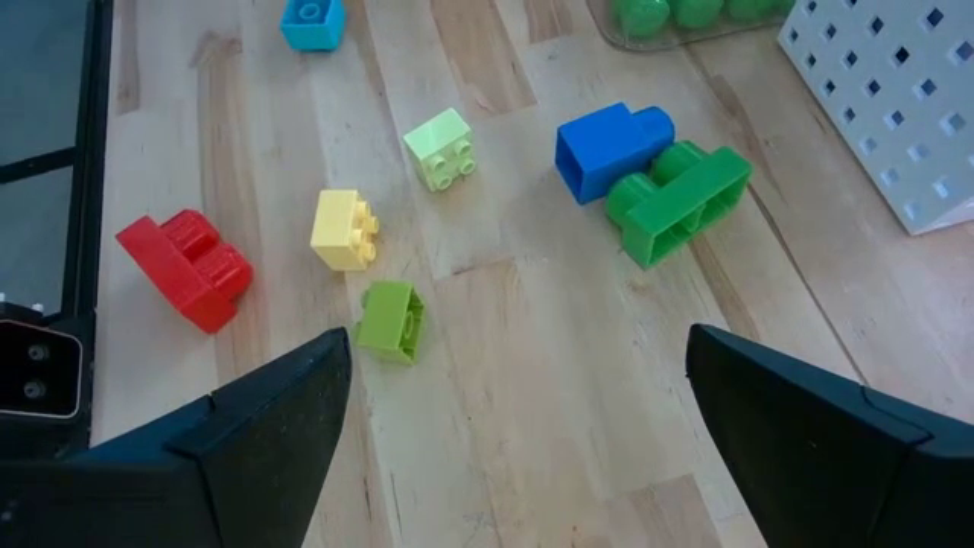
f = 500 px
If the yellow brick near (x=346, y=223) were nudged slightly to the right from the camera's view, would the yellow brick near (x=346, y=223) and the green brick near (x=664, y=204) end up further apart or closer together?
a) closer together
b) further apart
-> a)
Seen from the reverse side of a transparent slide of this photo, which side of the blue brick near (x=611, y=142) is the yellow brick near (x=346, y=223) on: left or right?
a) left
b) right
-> b)
